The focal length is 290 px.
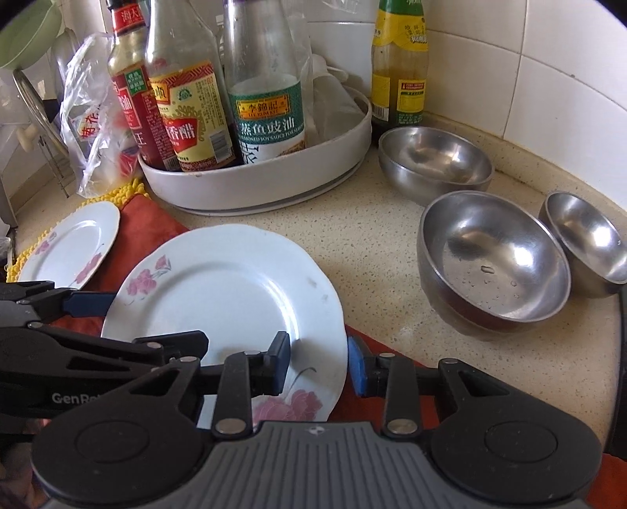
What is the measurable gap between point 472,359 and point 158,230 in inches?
11.10

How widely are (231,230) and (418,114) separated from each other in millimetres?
270

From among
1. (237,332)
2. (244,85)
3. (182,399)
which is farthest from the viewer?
(244,85)

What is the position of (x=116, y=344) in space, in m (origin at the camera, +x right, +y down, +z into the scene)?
(-0.086, 0.031, 0.102)

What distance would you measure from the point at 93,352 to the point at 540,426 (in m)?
0.155

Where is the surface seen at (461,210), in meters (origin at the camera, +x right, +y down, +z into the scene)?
(0.105, -0.044, 0.189)

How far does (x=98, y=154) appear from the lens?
20.2cm

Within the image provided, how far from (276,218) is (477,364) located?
209mm

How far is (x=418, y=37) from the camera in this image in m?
0.224

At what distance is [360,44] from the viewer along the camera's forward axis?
1.059 ft

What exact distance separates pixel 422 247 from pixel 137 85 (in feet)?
0.895

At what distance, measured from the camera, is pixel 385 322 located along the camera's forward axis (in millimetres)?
195

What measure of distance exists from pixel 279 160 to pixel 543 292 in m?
0.226

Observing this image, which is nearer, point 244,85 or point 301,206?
point 244,85

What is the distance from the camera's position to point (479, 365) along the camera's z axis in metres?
0.167

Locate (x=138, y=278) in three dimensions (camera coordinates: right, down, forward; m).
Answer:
(-0.134, 0.006, 0.191)

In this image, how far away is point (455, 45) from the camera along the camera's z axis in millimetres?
247

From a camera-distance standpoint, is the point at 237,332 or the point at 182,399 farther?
the point at 237,332

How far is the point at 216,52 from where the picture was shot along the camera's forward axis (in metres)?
0.174

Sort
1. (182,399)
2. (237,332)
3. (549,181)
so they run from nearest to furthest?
(182,399)
(237,332)
(549,181)

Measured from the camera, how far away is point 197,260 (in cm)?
18.5

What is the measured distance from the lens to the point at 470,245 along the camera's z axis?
18.9cm

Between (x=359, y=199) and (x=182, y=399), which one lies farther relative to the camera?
(x=359, y=199)
